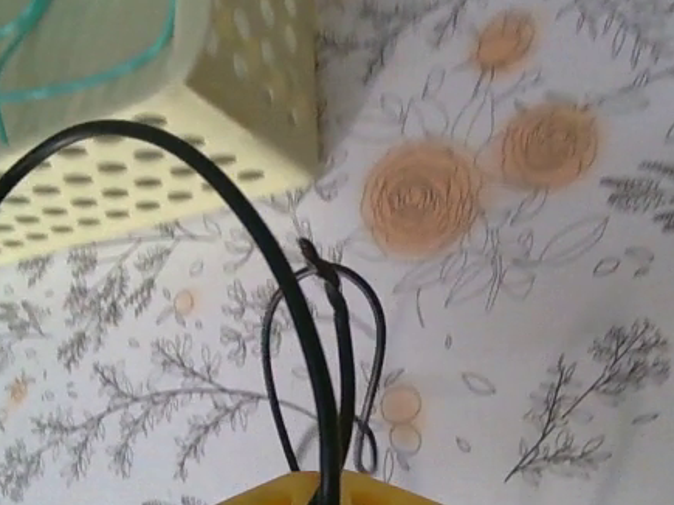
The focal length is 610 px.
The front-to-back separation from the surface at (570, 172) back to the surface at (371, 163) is 3.0cm.
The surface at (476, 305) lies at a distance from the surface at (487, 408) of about 2.9cm.
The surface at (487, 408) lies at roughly 17.1cm from the camera.
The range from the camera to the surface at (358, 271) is 19.8cm.
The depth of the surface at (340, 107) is 21.7cm.
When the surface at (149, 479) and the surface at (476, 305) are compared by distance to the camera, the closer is the surface at (476, 305).
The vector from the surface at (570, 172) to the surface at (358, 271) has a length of 7.0cm.
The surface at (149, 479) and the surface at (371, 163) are 13.8cm apart.
